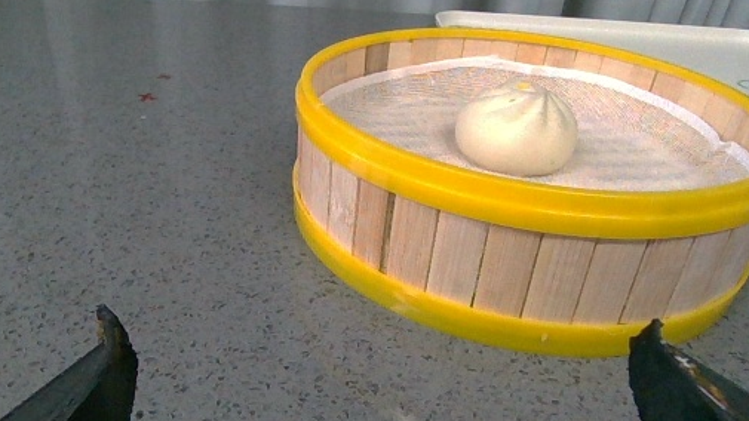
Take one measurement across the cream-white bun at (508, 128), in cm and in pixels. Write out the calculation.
Real size ≈ 5.6 cm
Edges: (456, 128), (577, 128)
Size in pixels = 577 - 456 = 121 px
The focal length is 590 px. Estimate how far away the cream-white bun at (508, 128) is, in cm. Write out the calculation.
Depth = focal length * real size / size in pixels = 590 * 5.6 / 121 = 27.3 cm
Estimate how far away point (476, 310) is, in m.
0.214
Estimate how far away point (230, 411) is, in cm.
18.7
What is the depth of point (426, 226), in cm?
20.7
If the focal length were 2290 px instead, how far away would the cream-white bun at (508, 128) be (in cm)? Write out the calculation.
Depth = focal length * real size / size in pixels = 2290 * 5.6 / 121 = 106.0 cm
